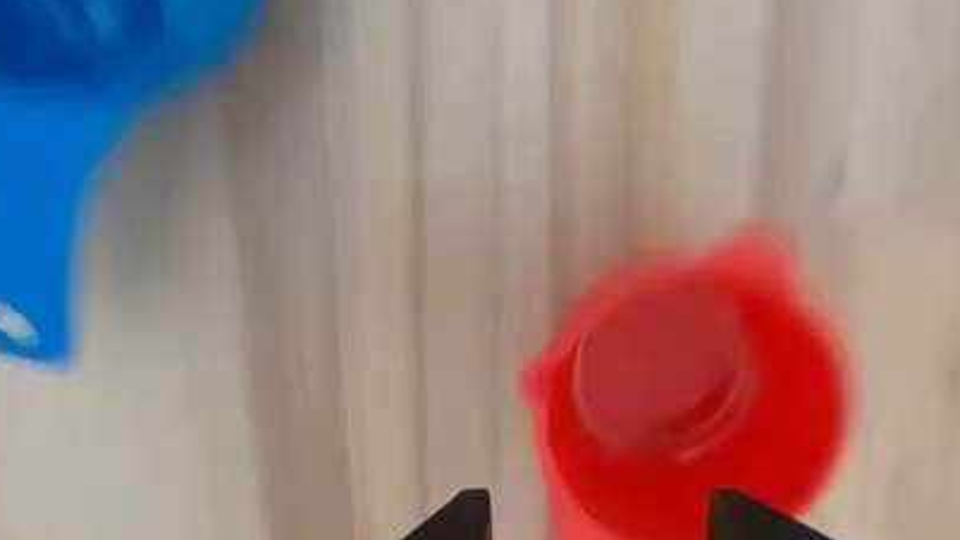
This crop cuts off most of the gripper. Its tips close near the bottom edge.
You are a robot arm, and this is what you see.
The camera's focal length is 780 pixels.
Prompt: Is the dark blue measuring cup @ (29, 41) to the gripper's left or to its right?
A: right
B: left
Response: B

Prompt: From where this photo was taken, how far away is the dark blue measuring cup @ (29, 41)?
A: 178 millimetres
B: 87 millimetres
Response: A

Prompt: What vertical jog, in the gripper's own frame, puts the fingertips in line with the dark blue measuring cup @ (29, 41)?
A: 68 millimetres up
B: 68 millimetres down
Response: A

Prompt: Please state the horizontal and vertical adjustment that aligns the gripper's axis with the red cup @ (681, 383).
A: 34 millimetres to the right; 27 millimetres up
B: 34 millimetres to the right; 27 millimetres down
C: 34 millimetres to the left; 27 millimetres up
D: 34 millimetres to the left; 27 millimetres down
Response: B

